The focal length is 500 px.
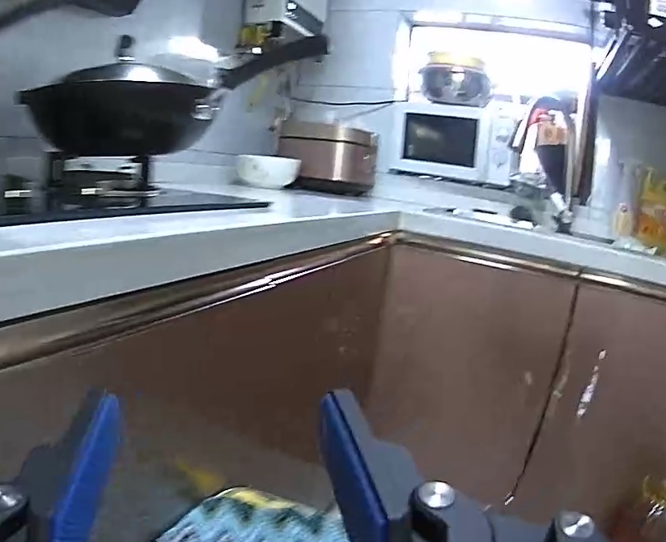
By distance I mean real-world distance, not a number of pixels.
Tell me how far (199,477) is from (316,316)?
0.33 metres

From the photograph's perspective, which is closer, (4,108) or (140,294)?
(140,294)

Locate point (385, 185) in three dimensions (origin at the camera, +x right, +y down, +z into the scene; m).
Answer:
(0.189, -0.295, 1.714)

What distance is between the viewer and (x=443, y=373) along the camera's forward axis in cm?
117.3

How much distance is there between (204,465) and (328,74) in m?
1.52

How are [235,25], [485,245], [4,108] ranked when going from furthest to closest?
[235,25] → [485,245] → [4,108]

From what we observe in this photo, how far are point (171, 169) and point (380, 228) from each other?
593 mm

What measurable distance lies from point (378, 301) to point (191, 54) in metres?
0.81

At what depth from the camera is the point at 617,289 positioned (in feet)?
3.25

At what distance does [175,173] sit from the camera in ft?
4.12

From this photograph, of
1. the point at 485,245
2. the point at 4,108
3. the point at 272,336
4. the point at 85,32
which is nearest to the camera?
the point at 272,336

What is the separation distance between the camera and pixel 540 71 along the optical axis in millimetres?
1507

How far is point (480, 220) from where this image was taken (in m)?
1.12

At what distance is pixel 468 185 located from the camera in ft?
5.30

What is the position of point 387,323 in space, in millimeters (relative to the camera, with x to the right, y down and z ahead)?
(134, 127, 1210)

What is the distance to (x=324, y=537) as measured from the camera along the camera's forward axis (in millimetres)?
533

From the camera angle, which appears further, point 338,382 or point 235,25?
point 235,25

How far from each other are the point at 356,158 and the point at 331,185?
116 mm

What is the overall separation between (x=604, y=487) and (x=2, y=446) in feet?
4.15

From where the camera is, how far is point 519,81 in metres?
1.53

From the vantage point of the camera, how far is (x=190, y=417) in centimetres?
50.5

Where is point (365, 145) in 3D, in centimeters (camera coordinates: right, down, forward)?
(11.1, -39.1, 153.6)

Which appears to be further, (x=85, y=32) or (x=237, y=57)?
(x=237, y=57)
